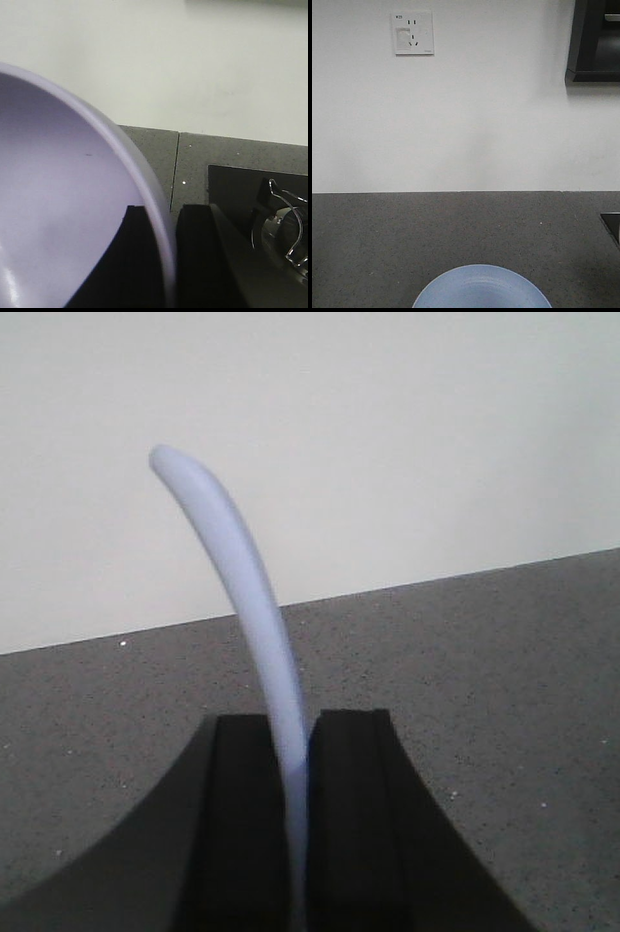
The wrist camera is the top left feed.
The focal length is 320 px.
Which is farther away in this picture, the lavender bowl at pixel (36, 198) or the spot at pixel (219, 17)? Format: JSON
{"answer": "spot at pixel (219, 17)"}
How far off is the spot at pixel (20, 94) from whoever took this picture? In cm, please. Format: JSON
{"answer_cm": 12.8}
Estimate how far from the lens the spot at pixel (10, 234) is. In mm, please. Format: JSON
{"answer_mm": 174}
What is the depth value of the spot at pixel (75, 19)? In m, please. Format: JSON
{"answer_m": 0.576}
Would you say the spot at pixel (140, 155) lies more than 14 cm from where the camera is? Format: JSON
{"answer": false}
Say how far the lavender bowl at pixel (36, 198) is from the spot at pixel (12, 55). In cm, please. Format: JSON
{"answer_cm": 55.0}
